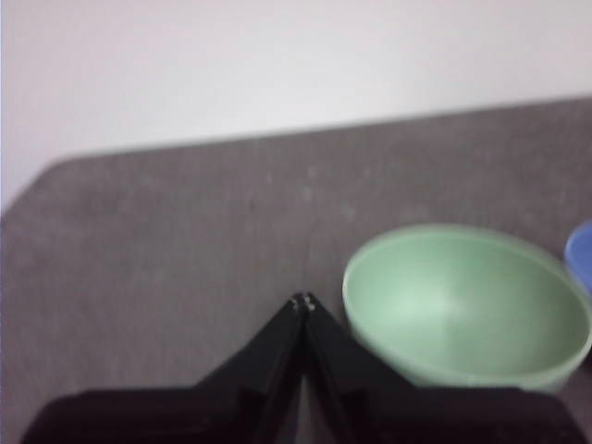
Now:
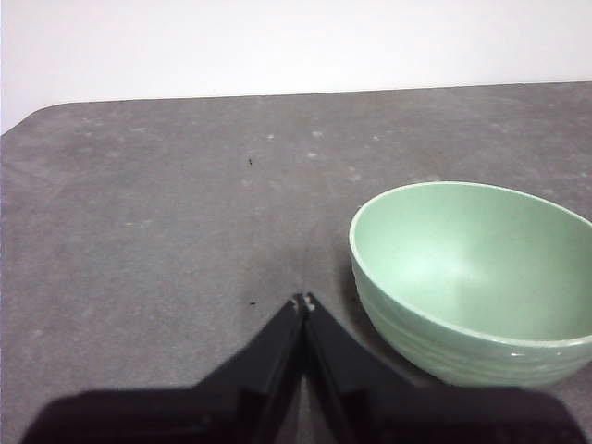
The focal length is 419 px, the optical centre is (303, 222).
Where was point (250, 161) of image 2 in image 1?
[251, 204]
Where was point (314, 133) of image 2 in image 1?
[309, 172]
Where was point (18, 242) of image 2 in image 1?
[44, 301]
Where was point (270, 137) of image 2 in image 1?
[269, 178]
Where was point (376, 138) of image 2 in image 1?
[367, 172]
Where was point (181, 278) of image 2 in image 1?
[193, 328]
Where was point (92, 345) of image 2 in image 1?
hidden
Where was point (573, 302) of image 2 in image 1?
[540, 337]
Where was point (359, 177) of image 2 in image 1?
[352, 214]
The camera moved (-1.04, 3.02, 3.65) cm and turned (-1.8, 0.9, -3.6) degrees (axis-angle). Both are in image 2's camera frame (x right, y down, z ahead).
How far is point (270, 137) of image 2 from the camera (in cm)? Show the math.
Match in image 1: (269, 178)
Lens distortion: small
Without the rotation = (269, 178) rotated by (1.8, -0.9, 3.6) degrees = (265, 162)
Shift in y = 162 − 137 = 25 px
Pixels from centre = 162 − 222 = -60 px
Depth = (focal length × move down − pixels from centre × move ahead) ÷ shift = (419 × 3.02 − (-60) × 3.65) ÷ 25 = (1265.38 − (-219)) ÷ 25 = 1484.38 ÷ 25 = 59.4 cm
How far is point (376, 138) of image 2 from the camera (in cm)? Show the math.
Match in image 1: (367, 172)
Lens distortion: small
Without the rotation = (367, 172) rotated by (1.8, -0.9, 3.6) degrees = (364, 163)
Shift in y = 163 − 138 = 25 px
Pixels from centre = 163 − 222 = -59 px
Depth = (focal length × move down − pixels from centre × move ahead) ÷ shift = (419 × 3.02 − (-59) × 3.65) ÷ 25 = (1265.38 − (-215.35)) ÷ 25 = 1480.73 ÷ 25 = 59.2 cm
